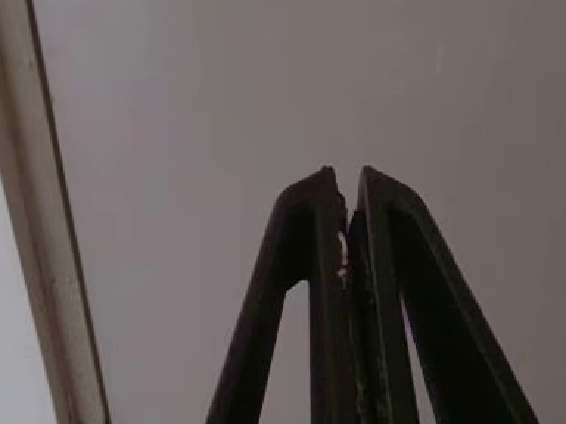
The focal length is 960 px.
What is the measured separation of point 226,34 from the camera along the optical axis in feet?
2.057

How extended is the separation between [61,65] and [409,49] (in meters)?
0.231

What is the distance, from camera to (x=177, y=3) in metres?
0.616

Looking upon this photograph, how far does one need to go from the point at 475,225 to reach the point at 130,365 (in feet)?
1.045

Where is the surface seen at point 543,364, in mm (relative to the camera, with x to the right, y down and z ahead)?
(213, 125, 790)

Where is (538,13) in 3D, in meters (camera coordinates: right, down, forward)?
(0.159, -0.122, 0.605)

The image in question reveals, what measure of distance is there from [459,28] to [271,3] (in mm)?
119

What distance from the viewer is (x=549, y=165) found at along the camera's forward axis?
674mm

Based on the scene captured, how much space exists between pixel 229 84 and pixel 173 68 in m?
0.039

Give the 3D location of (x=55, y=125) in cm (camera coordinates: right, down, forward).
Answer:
(-15.9, -6.0, 68.0)

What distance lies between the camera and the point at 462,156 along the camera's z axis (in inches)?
26.48

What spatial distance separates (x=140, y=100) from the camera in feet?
2.174

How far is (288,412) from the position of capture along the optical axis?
2.623ft

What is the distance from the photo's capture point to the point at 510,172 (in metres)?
0.679

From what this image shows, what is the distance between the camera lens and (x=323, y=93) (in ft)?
2.132

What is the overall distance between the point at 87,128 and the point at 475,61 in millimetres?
269

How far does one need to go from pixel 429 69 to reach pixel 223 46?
135 millimetres

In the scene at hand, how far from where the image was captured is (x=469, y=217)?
70.4cm
